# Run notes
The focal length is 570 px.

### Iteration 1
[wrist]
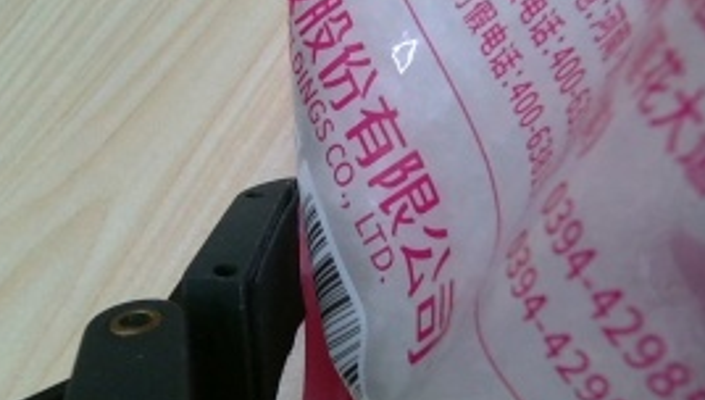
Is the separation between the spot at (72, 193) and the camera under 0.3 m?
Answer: Yep.
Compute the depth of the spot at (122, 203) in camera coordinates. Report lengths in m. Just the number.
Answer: 0.151
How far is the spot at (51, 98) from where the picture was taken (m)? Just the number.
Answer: 0.176
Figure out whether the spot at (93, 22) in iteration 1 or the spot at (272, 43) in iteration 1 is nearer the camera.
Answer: spot at (272, 43) in iteration 1

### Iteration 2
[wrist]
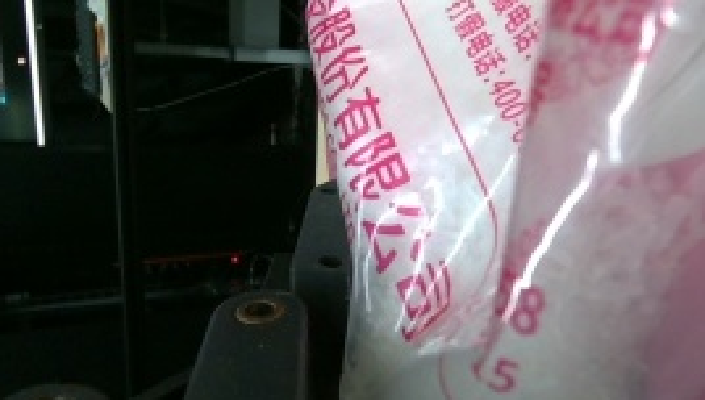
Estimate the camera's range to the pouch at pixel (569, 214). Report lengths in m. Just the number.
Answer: 0.057

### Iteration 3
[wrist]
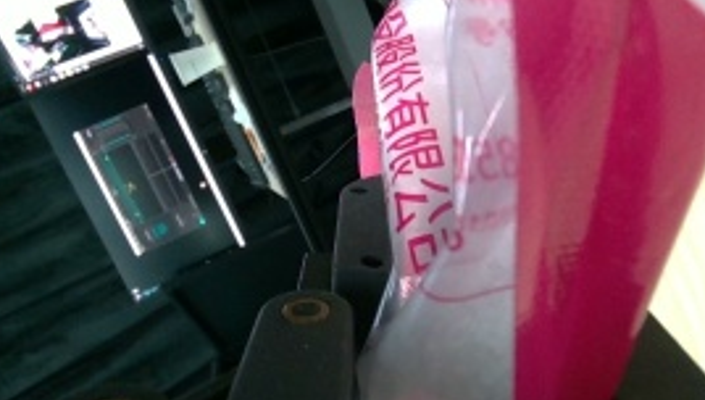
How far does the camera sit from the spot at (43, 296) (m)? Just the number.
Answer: 2.192
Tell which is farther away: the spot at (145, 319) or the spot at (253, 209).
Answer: spot at (145, 319)
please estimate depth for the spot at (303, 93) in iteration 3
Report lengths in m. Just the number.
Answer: 2.120
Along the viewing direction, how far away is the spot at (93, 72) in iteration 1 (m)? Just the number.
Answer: 0.175

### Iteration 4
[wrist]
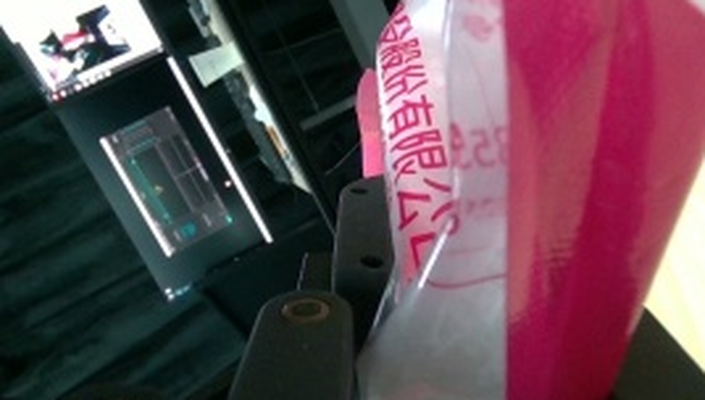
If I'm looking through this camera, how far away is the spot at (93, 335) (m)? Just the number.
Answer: 2.274
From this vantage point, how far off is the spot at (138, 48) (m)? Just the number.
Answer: 1.730
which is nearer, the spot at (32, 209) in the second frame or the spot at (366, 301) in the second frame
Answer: spot at (366, 301) in the second frame
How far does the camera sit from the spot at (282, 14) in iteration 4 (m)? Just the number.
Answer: 2.096
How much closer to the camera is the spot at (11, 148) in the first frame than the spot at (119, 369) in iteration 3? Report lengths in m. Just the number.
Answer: 2.128
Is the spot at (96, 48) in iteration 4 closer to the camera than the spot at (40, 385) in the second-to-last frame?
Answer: Yep.
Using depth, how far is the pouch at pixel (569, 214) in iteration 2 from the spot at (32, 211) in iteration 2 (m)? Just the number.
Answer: 2.199
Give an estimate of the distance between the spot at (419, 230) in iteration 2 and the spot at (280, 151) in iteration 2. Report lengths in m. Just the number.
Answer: 1.829
